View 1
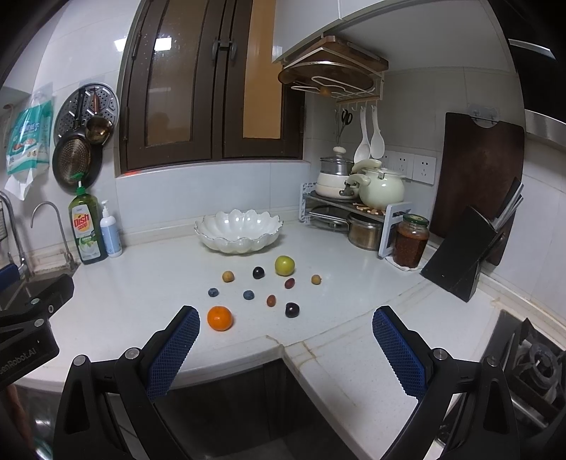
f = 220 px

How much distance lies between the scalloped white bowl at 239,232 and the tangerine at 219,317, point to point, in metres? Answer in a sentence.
I get 0.461 m.
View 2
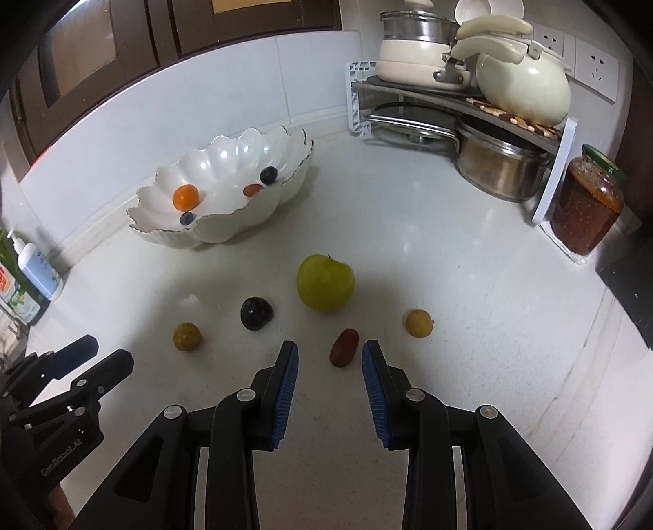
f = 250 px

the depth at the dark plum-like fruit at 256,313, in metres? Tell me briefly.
Looks like 0.204 m.
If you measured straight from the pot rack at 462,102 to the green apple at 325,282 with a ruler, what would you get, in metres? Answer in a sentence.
The distance is about 0.327 m.
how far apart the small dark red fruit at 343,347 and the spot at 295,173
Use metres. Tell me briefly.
Close to 0.187 m.
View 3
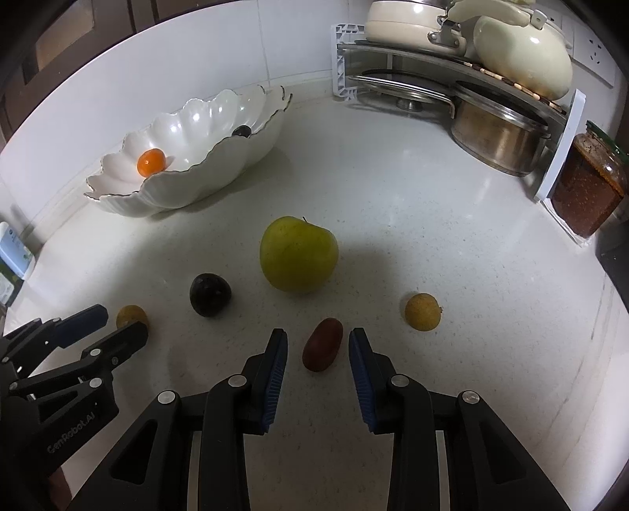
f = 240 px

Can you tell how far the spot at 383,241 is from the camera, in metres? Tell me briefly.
0.184 m.
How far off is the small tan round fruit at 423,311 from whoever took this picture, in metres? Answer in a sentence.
It's roughly 0.131 m from the lens.
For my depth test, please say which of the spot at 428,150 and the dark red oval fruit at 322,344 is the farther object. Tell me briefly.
The spot at 428,150, by depth.
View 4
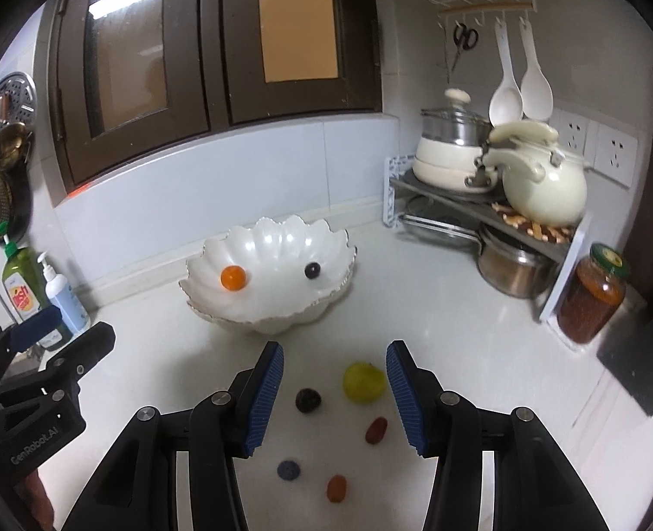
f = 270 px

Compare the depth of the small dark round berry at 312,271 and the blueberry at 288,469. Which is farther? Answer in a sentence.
My answer is the small dark round berry.
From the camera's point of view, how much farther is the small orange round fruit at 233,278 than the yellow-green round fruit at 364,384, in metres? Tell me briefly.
Around 0.179 m deeper.
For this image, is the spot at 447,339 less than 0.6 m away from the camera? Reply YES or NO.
YES
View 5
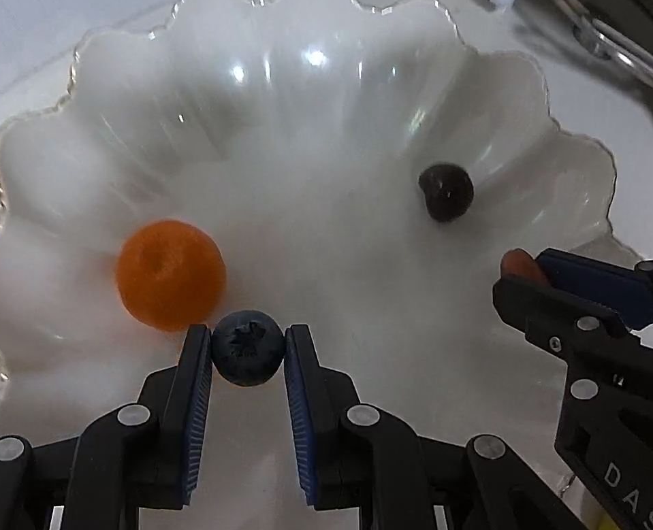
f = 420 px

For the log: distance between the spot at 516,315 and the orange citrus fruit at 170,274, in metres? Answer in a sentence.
I'd say 0.127 m.
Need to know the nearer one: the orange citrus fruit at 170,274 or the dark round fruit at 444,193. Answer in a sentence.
Pretty sure it's the orange citrus fruit.
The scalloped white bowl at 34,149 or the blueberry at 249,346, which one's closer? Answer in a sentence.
It's the blueberry.
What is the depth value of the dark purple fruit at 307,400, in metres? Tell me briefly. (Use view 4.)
About 0.260 m from the camera.
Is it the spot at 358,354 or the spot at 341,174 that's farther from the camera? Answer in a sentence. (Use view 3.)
My answer is the spot at 341,174.
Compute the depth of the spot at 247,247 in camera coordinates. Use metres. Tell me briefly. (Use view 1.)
Roughly 0.596 m from the viewpoint.
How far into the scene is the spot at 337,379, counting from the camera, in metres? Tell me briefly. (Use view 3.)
Around 0.129 m.
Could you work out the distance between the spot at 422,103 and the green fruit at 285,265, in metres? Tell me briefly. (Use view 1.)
Around 0.697 m.
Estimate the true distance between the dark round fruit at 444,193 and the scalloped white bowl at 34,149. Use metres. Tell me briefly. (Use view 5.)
~0.190 m
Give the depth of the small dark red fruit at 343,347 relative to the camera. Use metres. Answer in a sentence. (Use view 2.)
It's 0.184 m away.
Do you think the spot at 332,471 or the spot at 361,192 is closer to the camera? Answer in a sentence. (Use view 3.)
It looks like the spot at 332,471 is nearer.
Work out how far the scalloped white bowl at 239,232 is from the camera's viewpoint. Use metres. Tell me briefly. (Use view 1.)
Estimated at 0.773 m.
